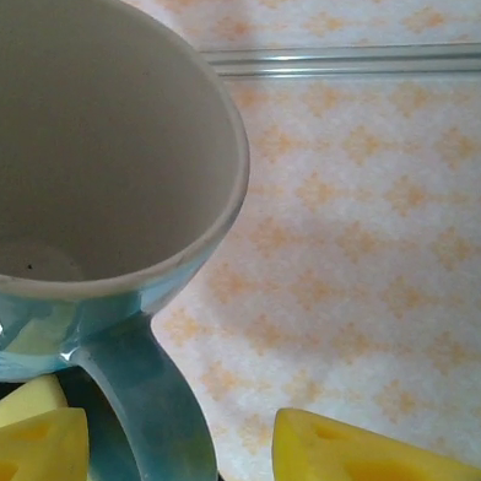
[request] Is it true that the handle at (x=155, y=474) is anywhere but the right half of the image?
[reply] yes
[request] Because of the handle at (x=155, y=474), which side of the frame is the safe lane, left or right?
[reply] right
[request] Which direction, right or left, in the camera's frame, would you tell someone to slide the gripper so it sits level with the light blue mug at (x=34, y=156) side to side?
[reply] left
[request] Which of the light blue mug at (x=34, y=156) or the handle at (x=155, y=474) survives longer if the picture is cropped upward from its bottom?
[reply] the light blue mug
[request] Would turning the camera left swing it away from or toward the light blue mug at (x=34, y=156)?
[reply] toward
